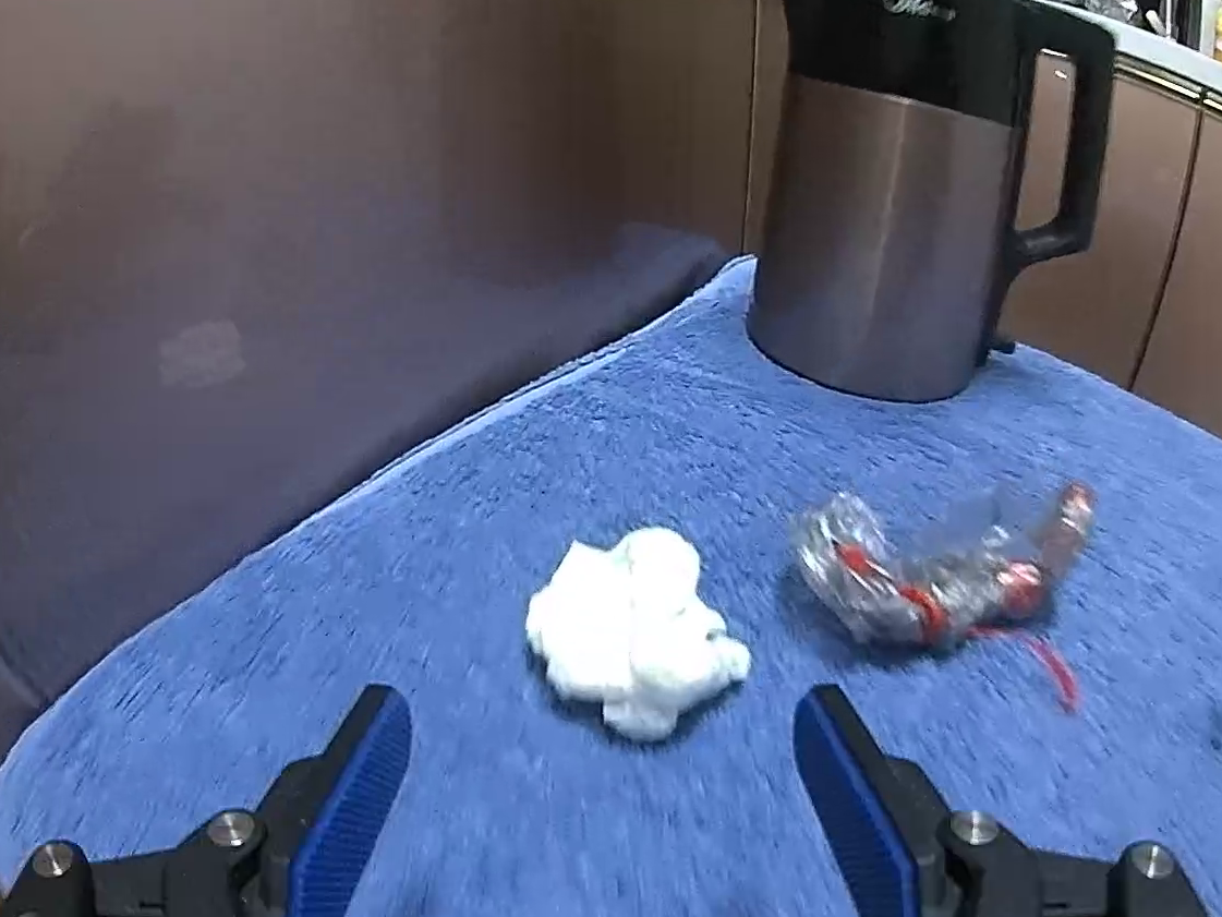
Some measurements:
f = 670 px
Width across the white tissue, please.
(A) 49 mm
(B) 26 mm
(A)
